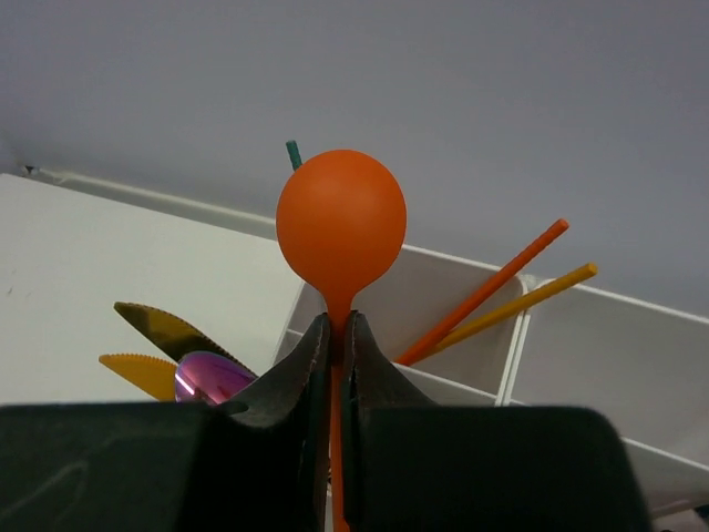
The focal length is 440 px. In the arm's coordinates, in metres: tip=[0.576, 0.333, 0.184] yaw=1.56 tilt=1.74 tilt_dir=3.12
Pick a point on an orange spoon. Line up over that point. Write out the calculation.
Orange spoon: pixel (340, 213)
Going straight down, the gripper lands at: (341, 325)
Offset right in the image ~ 0.003 m
Offset up in the image ~ 0.002 m
Image right, in the arm's axes = (cos(yaw), sin(yaw)) = (cos(1.56), sin(1.56)) = (0.011, 1.000)
Image up, in the arm's axes = (-sin(yaw), cos(yaw)) = (-1.000, 0.011)
Move = offset right * image right + offset up * image up = 0.003 * (0.011, 1.000) + 0.002 * (-1.000, 0.011) = (-0.002, 0.003) m
Target = tip + move = (0.576, 0.333) + (-0.002, 0.003) = (0.574, 0.336) m
Length of the move = sqrt((-0.002)**2 + 0.003**2) = 0.004 m
Lined up already (within 0.02 m)? 0.004 < 0.02, so yes
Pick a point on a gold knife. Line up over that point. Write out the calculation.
Gold knife: pixel (168, 331)
Going straight down, the gripper lands at: (341, 325)
Offset right in the image ~ -0.068 m
Offset up in the image ~ 0.012 m
Image right, in the arm's axes = (cos(yaw), sin(yaw)) = (cos(1.56), sin(1.56)) = (0.011, 1.000)
Image up, in the arm's axes = (-sin(yaw), cos(yaw)) = (-1.000, 0.011)
Move = offset right * image right + offset up * image up = -0.068 * (0.011, 1.000) + 0.012 * (-1.000, 0.011) = (-0.013, -0.068) m
Target = tip + move = (0.576, 0.333) + (-0.013, -0.068) = (0.563, 0.265) m
Length of the move = sqrt((-0.013)**2 + (-0.068)**2) = 0.069 m
Lined up already (within 0.02 m)? 0.069 >= 0.02, so no
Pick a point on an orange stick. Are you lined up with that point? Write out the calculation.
Orange stick: pixel (422, 348)
Going straight down, the gripper lands at: (341, 325)
Offset right in the image ~ 0.035 m
Offset up in the image ~ 0.036 m, after correcting for the viewing angle (in raw pixels, the point is below the landing spot)
Image right, in the arm's axes = (cos(yaw), sin(yaw)) = (cos(1.56), sin(1.56)) = (0.011, 1.000)
Image up, in the arm's axes = (-sin(yaw), cos(yaw)) = (-1.000, 0.011)
Move = offset right * image right + offset up * image up = 0.035 * (0.011, 1.000) + 0.036 * (-1.000, 0.011) = (-0.036, 0.035) m
Target = tip + move = (0.576, 0.333) + (-0.036, 0.035) = (0.540, 0.368) m
Length of the move = sqrt((-0.036)**2 + 0.035**2) = 0.050 m
Lined up (within 0.02 m)? 0.050 >= 0.02, so no
